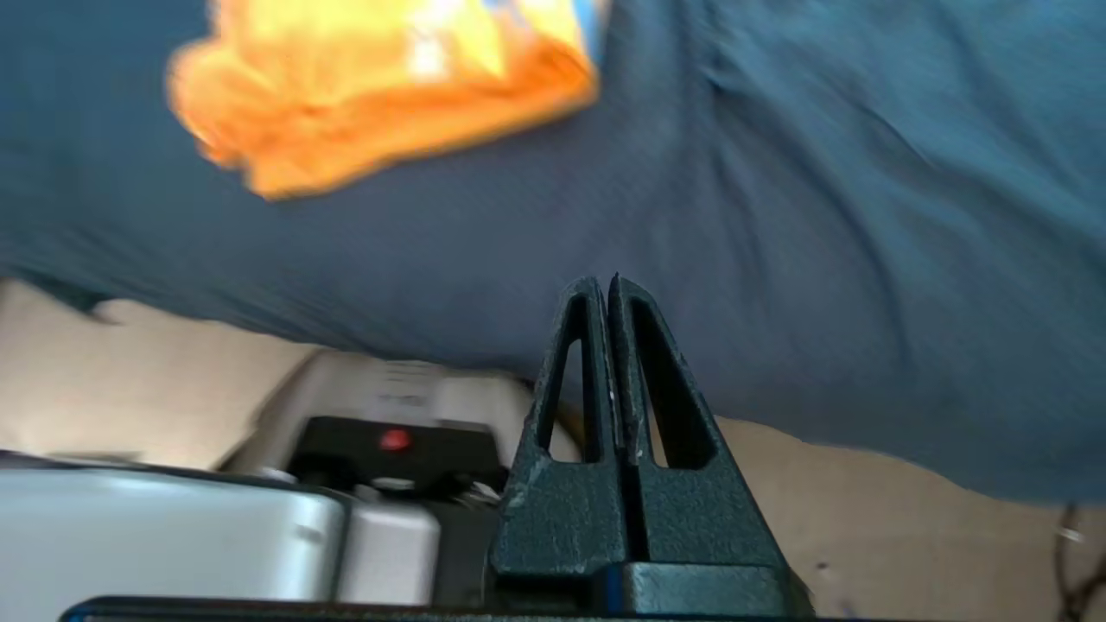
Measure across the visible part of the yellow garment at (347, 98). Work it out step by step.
Physical size ≈ 29.3 cm
Endpoints: (169, 98), (594, 98)
Size in the image = 594 − 169 = 425 px
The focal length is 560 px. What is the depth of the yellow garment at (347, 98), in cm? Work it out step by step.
Distance = focal length × physical size / size in the image = 560 × 29.3 / 425 = 38.6 cm
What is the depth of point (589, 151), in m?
0.353
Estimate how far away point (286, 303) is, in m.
0.420
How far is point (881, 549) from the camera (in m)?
0.769
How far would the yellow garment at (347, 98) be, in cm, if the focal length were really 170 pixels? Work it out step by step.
Distance = focal length × physical size / size in the image = 170 × 29.3 / 425 = 11.7 cm
